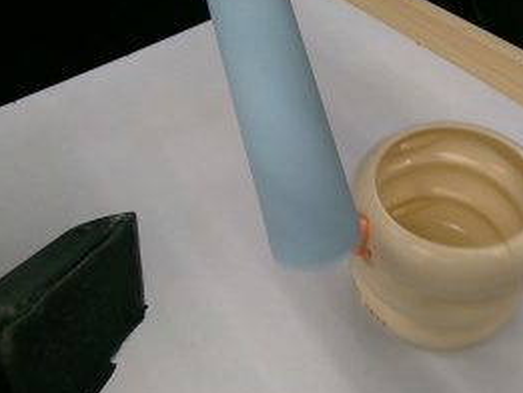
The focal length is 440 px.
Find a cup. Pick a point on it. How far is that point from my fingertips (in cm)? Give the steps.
Where the fingertips would meet: pixel (344, 219), depth ≈ 11.2 cm
Cup: pixel (453, 189), depth ≈ 26.0 cm
Forward = object depth - fingertip depth = 26.0 - 11.2 = 14.8 cm
Right of the fingertips ≈ 7.7 cm
Down from the fingertips ≈ -0.9 cm
Straight-line distance = sqrt(forward^2 + right^2 + down^2) = sqrt(14.8^2 + 7.7^2 + (-0.9)^2) = 16.7 cm
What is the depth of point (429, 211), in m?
0.268
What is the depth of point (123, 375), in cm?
26.7
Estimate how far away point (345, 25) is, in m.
0.486
